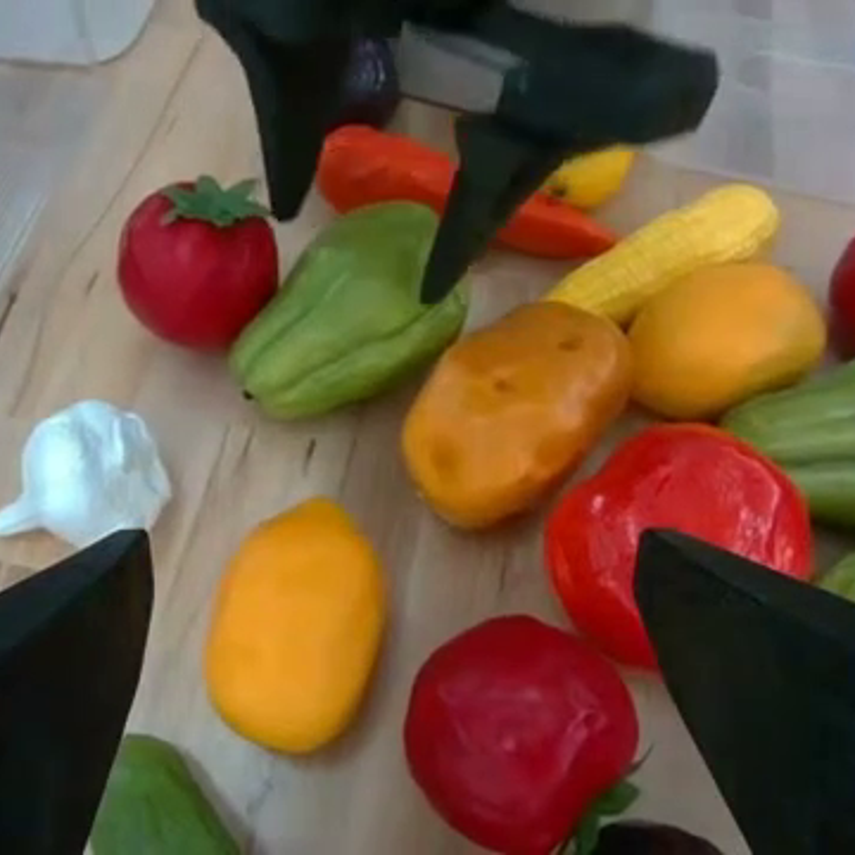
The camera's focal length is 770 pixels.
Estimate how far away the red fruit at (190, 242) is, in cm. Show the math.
Real size ~ 6.7 cm
Edges: (172, 186), (226, 348)
Size in the image = sqrt((226 - 172)**2 + (348 - 186)**2) = 171 px
Distance = focal length * real size / size in the image = 770 * 6.7 / 171 = 30.2 cm
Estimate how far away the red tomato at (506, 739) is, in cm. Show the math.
Real size ~ 6.3 cm
Edges: (438, 811), (590, 651)
Size in the image = sqrt((590 - 438)**2 + (811 - 651)**2) = 221 px
Distance = focal length * real size / size in the image = 770 * 6.3 / 221 = 22.0 cm
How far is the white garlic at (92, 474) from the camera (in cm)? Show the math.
Real size ~ 5.3 cm
Edges: (23, 464), (169, 486)
Size in the image = sqrt((169 - 23)**2 + (486 - 464)**2) = 148 px
Distance = focal length * real size / size in the image = 770 * 5.3 / 148 = 27.6 cm
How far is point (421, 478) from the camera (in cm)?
27.5
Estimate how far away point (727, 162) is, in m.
0.367
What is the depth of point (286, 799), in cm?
25.7
